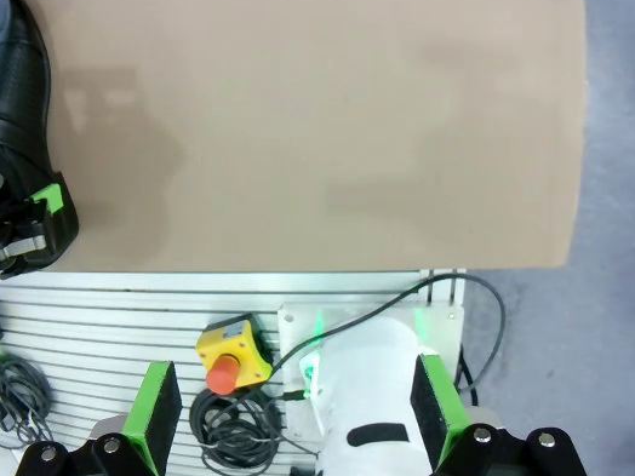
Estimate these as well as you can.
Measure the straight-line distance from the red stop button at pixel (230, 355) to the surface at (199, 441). Looks like 208 millimeters.
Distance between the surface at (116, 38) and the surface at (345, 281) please It's about 380 millimeters.
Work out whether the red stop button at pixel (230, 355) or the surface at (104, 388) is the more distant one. That's the surface at (104, 388).
